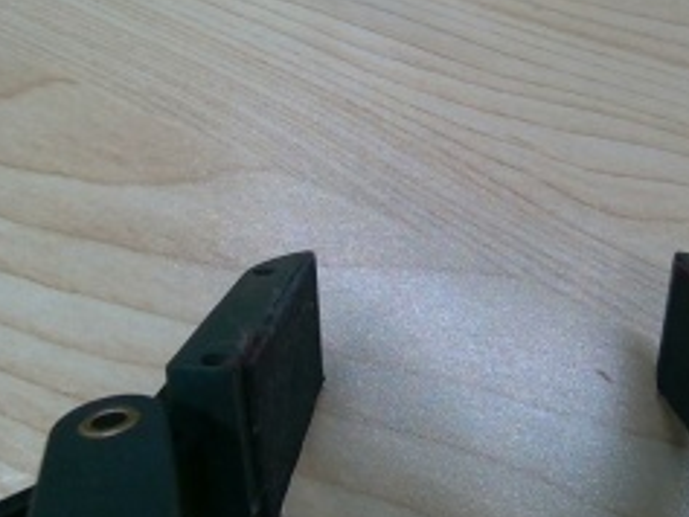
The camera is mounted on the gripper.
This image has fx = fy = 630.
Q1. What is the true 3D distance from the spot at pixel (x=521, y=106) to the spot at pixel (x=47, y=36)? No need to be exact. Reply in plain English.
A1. The direct distance between the spot at pixel (x=521, y=106) and the spot at pixel (x=47, y=36) works out to 0.12 m.

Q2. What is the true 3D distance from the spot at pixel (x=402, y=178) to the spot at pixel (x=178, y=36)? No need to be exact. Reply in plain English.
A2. The 3D distance between the spot at pixel (x=402, y=178) and the spot at pixel (x=178, y=36) comes to 0.07 m.

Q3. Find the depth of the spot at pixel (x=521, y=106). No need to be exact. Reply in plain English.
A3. Looking through the camera, the spot at pixel (x=521, y=106) is about 0.14 m away.

